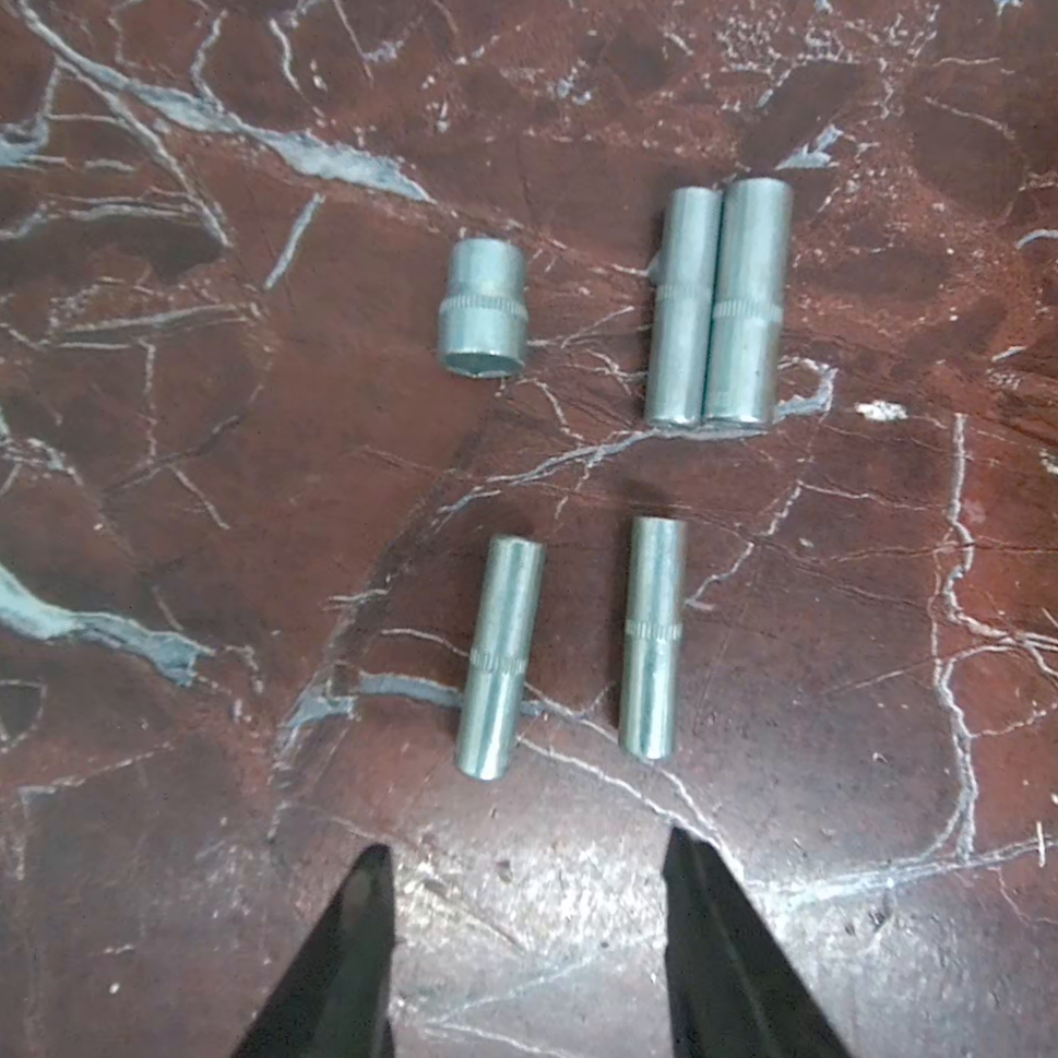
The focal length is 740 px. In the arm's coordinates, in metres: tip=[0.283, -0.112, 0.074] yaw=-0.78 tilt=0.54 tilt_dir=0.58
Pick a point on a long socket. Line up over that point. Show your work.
Long socket: pixel (503, 636)
Spot straight below the gripper: (501, 741)
Offset right in the picture ≈ 0.000 m
Offset up in the picture ≈ 0.020 m
Picture right, in the arm's axes = (cos(yaw), sin(yaw)) = (cos(-0.78), sin(-0.78)) = (0.711, -0.703)
Picture up, in the arm's axes = (-sin(yaw), cos(yaw)) = (0.703, 0.711)
Move = offset right × picture right + offset up × picture up = 0.000 × (0.711, -0.703) + 0.020 × (0.703, 0.711) = (0.014, 0.014) m
New position = tip + move = (0.283, -0.112) + (0.014, 0.014) = (0.297, -0.098) m
Distance to move = √(0.014² + 0.014²) = 0.01980 m
Already lined up (within 0.02 m)? 0.01980 < 0.02, so yes
